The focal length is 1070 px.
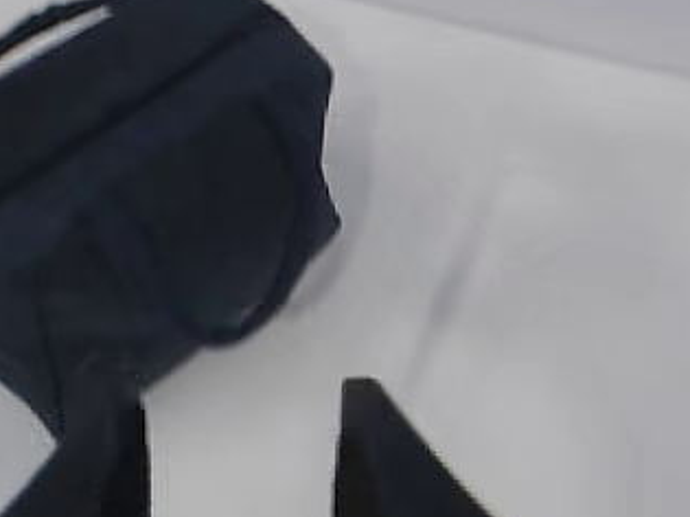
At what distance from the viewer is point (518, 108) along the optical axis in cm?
77.7

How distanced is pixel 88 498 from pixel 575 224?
654 millimetres

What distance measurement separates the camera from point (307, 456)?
62.0 centimetres

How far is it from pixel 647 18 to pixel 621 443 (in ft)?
0.990

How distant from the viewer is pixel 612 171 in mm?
745

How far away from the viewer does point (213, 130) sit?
0.521m

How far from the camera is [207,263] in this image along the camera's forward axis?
539mm

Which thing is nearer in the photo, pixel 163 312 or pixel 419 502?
pixel 419 502

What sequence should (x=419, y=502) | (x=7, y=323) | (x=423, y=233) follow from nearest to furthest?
(x=419, y=502)
(x=7, y=323)
(x=423, y=233)

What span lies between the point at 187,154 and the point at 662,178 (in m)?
0.364

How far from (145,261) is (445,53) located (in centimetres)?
37.3

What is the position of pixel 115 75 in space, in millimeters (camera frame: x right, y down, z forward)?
(-116, -92, 531)

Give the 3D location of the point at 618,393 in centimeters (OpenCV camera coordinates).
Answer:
(15.8, 7.8, 64.8)

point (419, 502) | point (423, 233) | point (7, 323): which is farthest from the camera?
point (423, 233)

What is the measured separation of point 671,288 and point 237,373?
27.4cm

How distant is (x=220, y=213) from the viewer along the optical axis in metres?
0.532

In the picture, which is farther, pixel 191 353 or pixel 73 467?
pixel 191 353

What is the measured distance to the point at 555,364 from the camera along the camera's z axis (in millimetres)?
658

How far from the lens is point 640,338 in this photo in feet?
2.198

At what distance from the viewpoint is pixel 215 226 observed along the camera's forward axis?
20.97 inches

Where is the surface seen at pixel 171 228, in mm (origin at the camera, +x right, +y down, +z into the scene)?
(-85, -14, 520)

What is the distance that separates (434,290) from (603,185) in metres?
0.143
